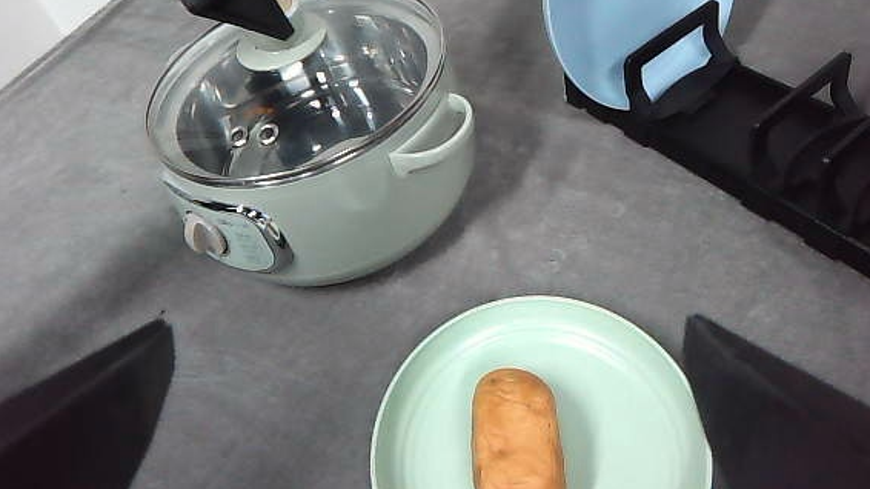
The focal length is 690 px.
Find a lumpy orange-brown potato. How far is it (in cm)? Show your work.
Location: (518, 466)
Edges: (472, 451), (559, 446)
Size in pixels = √((559 - 472)² + (451 - 446)²) = 87 px
True size ≈ 4.9 cm
Depth = focal length × true size / size in pixels = 690 × 4.9 / 87 = 38.9 cm
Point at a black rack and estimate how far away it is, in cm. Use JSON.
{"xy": [789, 166], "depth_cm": 51.1}
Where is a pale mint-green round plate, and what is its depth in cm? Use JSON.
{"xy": [638, 459], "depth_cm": 41.3}
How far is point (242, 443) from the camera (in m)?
0.485
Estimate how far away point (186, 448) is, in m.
0.491
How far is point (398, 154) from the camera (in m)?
0.477
